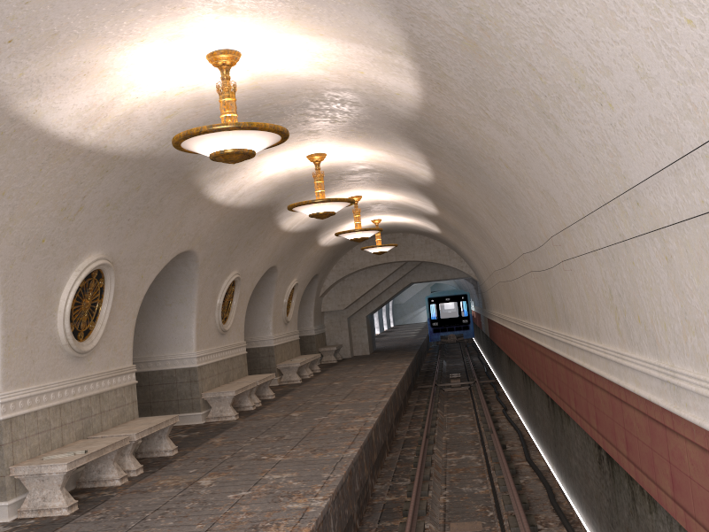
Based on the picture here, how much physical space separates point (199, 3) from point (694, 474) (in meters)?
4.39

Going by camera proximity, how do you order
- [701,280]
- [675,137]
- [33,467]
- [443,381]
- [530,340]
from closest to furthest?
1. [675,137]
2. [701,280]
3. [33,467]
4. [530,340]
5. [443,381]

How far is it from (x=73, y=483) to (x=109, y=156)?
3.77m

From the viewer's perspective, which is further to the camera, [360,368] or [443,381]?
[443,381]

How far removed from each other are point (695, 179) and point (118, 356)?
8622 mm

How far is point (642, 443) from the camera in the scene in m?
5.36

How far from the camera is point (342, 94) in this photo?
7997 millimetres

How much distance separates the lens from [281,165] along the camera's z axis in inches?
462

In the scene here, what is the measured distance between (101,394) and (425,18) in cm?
685

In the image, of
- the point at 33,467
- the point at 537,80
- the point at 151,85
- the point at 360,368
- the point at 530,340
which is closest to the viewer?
the point at 537,80

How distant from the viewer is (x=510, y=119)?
560 cm

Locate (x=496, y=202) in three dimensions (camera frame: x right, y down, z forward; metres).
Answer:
(1.68, -0.76, 9.34)

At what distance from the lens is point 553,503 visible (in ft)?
32.7

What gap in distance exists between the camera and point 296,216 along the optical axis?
16127mm

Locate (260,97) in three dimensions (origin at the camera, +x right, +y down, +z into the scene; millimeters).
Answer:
(-988, -1770, 8206)

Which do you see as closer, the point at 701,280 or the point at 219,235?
the point at 701,280

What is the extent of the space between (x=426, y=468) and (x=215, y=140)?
787cm

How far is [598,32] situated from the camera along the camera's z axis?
3203 mm

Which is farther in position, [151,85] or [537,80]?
[151,85]

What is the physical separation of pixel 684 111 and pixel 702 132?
0.11 meters

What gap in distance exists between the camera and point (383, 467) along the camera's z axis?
43.9 feet

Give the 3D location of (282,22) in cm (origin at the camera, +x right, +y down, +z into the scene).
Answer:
(-55, -187, 598)

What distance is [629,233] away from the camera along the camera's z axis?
4488mm
